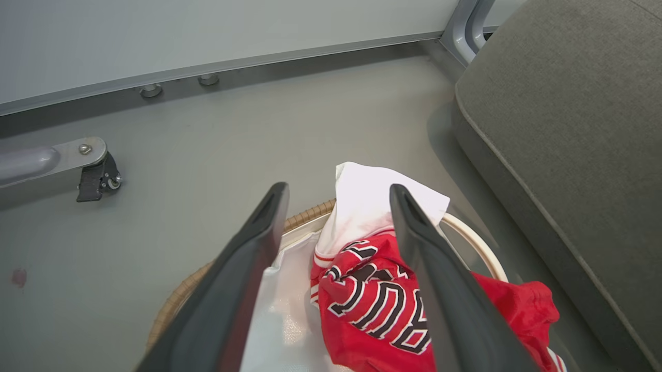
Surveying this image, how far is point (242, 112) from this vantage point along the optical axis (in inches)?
18.82

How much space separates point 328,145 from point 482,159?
0.868 feet

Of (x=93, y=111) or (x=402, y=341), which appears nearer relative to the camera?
(x=402, y=341)

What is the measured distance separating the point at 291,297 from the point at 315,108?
35.5 centimetres

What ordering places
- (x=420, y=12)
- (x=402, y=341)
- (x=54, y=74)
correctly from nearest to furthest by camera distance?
(x=402, y=341)
(x=54, y=74)
(x=420, y=12)

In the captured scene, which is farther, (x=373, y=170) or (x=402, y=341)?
(x=373, y=170)

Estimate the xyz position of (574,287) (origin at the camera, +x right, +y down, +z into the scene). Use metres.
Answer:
(0.342, 0.154, 0.340)

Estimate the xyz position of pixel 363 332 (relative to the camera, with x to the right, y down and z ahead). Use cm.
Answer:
(2.5, 12.4, 20.0)

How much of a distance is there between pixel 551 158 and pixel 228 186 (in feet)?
1.488

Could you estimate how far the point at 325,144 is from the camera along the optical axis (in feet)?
1.545

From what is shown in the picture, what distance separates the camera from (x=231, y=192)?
400 mm

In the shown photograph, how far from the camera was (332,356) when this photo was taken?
0.199 metres

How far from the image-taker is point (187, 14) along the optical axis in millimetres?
345

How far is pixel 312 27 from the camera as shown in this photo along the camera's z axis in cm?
44.7

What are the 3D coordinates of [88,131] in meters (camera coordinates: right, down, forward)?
(-0.413, -0.079, 0.410)

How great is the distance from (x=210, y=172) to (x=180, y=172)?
0.149 feet

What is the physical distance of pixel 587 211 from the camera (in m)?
0.289

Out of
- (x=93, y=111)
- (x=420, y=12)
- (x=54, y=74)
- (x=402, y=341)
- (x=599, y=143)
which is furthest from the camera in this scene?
(x=420, y=12)

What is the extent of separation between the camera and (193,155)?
0.420 m

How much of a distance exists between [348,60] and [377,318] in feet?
1.847

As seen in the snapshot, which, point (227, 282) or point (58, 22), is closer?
point (227, 282)

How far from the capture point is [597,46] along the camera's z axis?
248 mm

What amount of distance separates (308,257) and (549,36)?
0.380m
